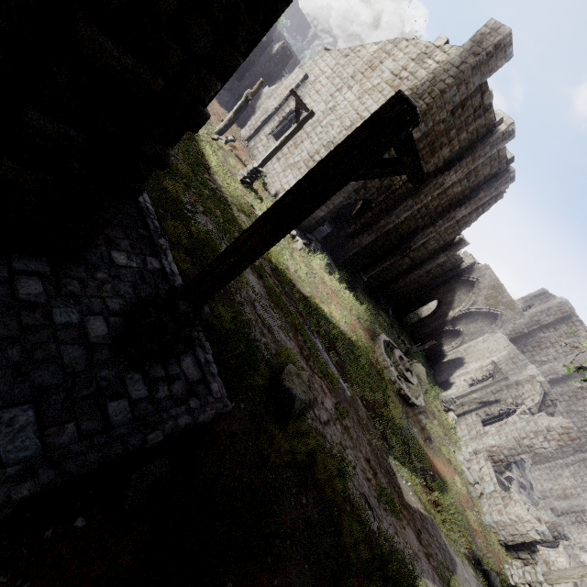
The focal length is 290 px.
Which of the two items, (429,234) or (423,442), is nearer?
(423,442)

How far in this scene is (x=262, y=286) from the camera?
1035cm

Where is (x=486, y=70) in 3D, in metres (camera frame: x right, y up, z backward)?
(8.32, 9.62, -12.65)

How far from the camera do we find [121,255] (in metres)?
5.32

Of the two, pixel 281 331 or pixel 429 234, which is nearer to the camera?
pixel 281 331

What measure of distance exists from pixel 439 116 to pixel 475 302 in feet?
69.8

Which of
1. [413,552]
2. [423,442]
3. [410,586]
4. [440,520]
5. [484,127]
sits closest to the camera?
[410,586]

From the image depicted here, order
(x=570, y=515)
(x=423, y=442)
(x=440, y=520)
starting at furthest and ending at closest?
1. (x=570, y=515)
2. (x=423, y=442)
3. (x=440, y=520)

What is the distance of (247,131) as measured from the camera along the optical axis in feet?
71.2

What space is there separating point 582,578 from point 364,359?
11097 mm

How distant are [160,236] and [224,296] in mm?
2610

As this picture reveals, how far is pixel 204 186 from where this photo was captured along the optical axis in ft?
37.6

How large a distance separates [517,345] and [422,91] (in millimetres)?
26914

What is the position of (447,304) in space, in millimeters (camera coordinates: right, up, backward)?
(15908, -1187, -30391)

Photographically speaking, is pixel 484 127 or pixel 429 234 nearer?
pixel 484 127

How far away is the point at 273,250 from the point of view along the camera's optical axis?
12.2 meters

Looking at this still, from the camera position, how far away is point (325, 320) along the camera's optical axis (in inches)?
507

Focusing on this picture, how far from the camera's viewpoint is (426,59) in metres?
14.1

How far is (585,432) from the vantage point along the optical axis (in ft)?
93.0

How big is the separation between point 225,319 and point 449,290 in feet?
93.6

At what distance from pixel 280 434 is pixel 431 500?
8119mm

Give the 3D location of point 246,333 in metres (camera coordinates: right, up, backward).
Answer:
(-1.32, -1.11, -8.18)

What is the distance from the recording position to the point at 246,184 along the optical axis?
50.0ft
